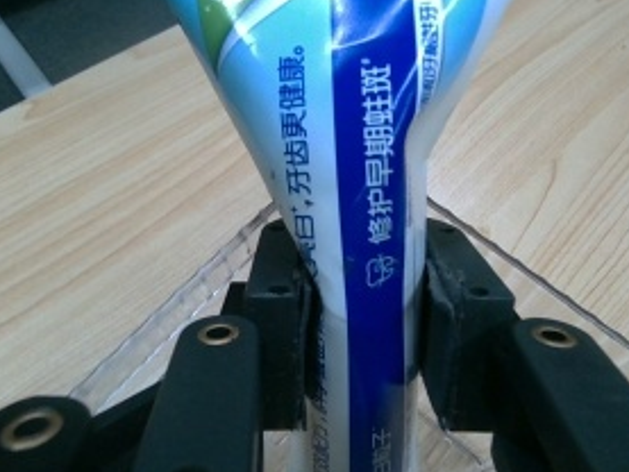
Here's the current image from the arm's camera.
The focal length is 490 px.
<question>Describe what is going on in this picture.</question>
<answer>A black two-fingered gripper is holding a blue and white tube with Chinese writing on it. Behind it is a clear plastic container on a light wooden surface. A dark area is visible in the top left corner.</answer>
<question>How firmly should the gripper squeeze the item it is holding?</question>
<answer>Gently, so the contents don't squirt out.</answer>
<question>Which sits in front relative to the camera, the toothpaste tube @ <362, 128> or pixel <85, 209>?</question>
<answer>toothpaste tube @ <362, 128></answer>
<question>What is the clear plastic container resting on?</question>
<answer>A light wood-grain surface.</answer>
